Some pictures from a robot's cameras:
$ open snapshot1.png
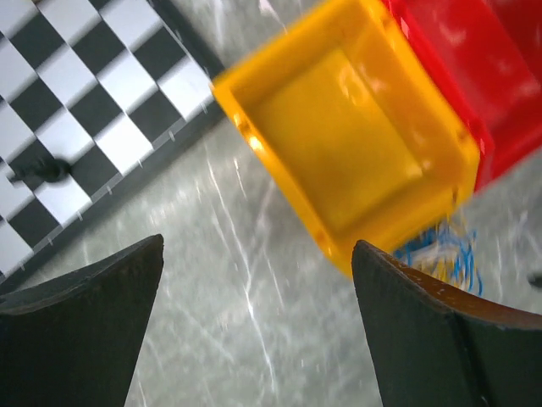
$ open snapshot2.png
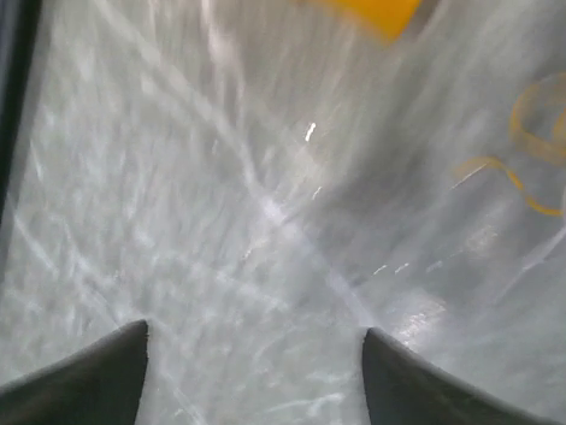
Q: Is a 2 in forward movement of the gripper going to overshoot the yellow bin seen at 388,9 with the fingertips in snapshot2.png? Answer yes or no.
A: No.
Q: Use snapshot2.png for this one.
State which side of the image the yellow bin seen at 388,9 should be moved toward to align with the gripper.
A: Left.
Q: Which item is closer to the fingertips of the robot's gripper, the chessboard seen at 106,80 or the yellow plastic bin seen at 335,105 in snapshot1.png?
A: The yellow plastic bin.
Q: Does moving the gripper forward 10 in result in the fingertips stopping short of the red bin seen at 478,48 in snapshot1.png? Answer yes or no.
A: No.
